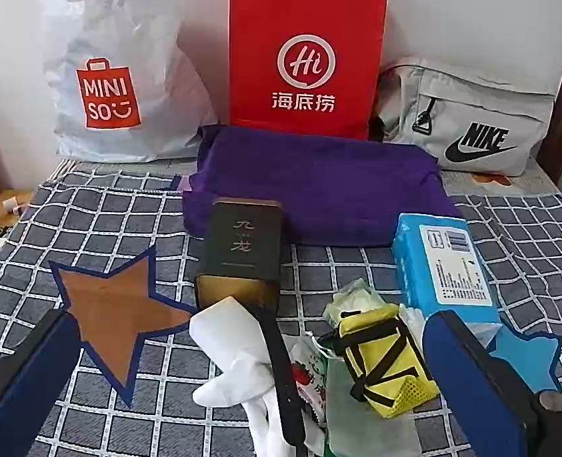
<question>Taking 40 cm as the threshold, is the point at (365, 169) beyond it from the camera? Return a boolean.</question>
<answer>True</answer>
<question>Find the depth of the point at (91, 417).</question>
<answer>It's about 30.2 cm away.</answer>
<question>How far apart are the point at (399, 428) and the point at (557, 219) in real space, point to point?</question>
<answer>Somewhere around 49.3 cm.</answer>
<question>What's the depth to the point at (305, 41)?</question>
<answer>Estimated at 54.4 cm.</answer>
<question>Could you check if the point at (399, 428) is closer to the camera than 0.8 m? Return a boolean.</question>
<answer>True</answer>
